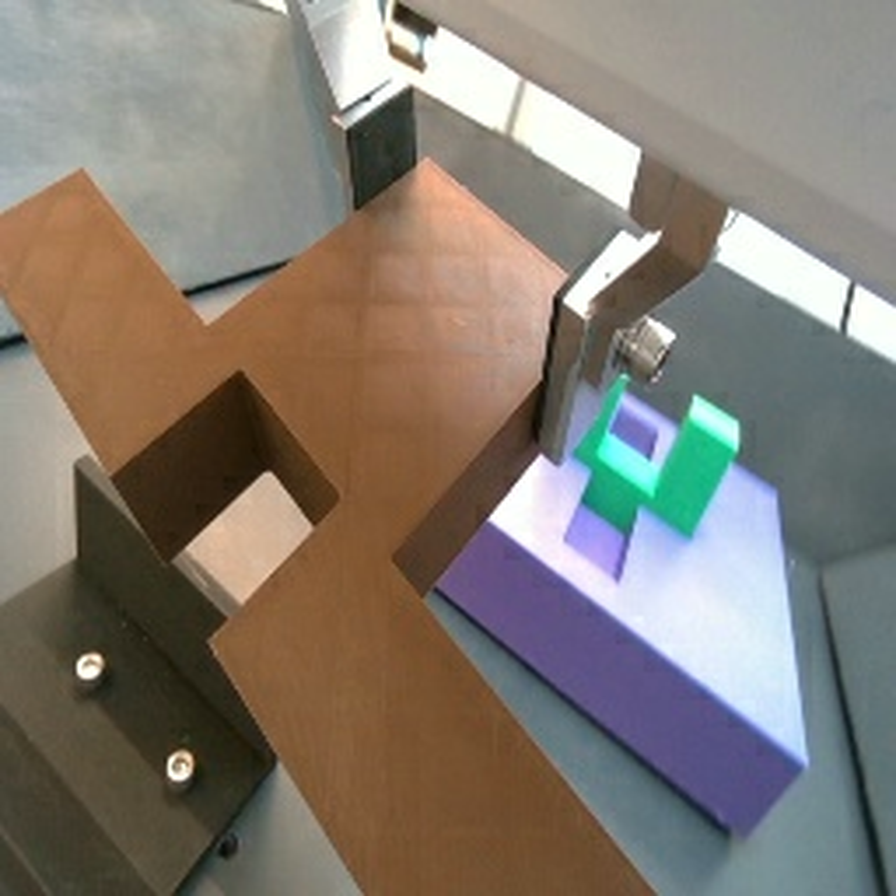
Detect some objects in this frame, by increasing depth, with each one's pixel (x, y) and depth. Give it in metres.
1. black metal bracket: [127, 754], 0.206 m
2. purple block: [677, 645], 0.273 m
3. green plastic block: [680, 488], 0.340 m

